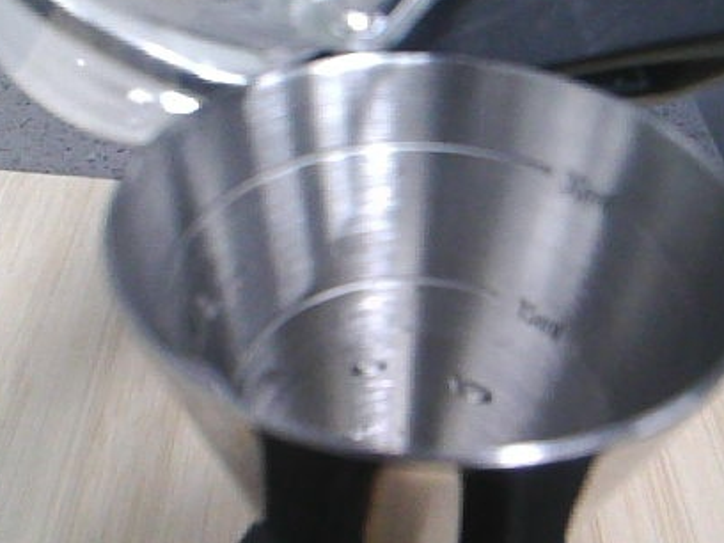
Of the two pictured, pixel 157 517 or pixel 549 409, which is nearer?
pixel 549 409

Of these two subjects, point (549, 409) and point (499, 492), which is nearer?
point (499, 492)

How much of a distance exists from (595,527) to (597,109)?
5.99 inches

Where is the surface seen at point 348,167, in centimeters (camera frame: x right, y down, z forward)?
(-0.1, -1.1, 9.3)

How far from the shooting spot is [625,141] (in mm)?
83

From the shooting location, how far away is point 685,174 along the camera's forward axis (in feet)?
0.259

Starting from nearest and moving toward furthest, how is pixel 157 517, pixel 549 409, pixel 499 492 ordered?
1. pixel 499 492
2. pixel 549 409
3. pixel 157 517

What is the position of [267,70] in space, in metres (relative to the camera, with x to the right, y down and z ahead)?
(-0.010, -0.020, 0.089)

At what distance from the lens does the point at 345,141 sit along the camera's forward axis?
9.1 cm

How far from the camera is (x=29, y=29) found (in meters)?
0.096

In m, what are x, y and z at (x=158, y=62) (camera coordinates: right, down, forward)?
(-0.020, -0.021, 0.090)

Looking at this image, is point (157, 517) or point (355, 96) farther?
point (157, 517)

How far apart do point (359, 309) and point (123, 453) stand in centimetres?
12.7

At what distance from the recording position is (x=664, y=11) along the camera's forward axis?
0.300 ft

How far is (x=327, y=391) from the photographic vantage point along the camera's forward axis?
0.110 m

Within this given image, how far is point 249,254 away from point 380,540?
3.8cm

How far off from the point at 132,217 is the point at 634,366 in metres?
0.052

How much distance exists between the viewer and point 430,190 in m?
0.096

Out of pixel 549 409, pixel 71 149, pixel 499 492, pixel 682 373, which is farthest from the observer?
pixel 71 149

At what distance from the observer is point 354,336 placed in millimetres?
108

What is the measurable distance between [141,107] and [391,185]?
0.094 feet

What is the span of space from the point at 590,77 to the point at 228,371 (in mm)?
59

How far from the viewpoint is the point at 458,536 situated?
0.062 metres
